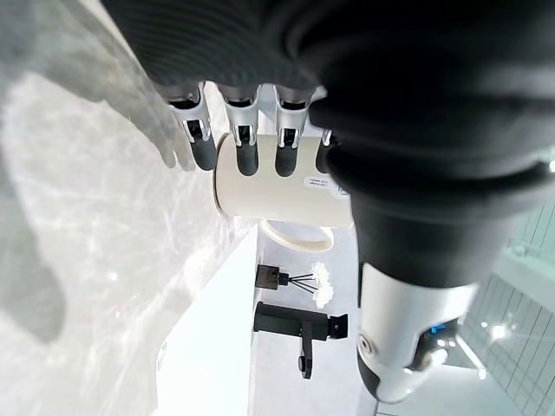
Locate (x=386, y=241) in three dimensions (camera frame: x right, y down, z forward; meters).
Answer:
(0.027, 0.005, 0.074)

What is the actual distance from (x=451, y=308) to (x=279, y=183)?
0.568 ft

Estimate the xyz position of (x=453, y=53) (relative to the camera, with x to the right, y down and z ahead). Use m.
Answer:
(0.027, -0.027, 0.043)

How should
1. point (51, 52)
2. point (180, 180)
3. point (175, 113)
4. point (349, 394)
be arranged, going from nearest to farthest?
point (51, 52), point (175, 113), point (180, 180), point (349, 394)

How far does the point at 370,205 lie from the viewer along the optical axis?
0.07m

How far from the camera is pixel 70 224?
10.4 centimetres

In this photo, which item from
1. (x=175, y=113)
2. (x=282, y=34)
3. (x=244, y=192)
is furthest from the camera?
(x=244, y=192)

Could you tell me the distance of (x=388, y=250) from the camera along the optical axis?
75 millimetres

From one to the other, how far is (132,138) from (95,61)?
3.1 cm

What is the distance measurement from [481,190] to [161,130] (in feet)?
0.47

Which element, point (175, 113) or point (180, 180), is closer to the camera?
point (175, 113)

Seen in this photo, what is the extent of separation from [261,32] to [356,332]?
696 mm

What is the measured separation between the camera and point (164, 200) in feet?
0.52

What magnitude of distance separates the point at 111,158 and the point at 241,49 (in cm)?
7.5

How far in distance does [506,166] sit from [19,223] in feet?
0.42

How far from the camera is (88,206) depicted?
107mm

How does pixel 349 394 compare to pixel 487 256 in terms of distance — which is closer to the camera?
pixel 487 256

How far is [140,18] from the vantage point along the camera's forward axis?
65mm

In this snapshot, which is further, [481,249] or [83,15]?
[83,15]

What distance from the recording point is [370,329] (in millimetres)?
100

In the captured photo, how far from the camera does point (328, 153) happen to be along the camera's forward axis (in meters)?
0.07

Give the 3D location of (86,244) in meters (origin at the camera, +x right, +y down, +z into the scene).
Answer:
(-0.080, 0.009, 0.110)

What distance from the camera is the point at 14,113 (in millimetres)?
75
